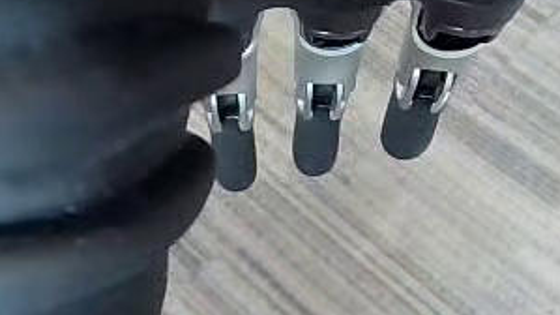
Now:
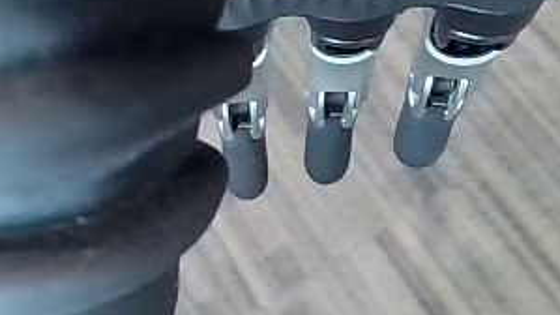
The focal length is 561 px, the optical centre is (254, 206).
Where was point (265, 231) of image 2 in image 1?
out of view
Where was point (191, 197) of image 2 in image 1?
on the gripper
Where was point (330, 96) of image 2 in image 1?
moved
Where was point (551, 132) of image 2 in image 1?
[284, 192]
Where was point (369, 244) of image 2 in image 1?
out of view
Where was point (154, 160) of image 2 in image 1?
on the gripper
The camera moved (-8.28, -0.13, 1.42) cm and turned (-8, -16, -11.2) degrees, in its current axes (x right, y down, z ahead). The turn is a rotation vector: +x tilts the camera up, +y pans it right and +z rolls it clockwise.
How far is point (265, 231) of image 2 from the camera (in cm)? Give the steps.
Same point in image 1: out of view, so can't triangulate
Depth by eye ≈ 60.4 cm
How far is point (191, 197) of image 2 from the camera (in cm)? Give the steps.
Same point in image 1: it moves with the camera, so can't triangulate
Depth by eye ≈ 6.4 cm
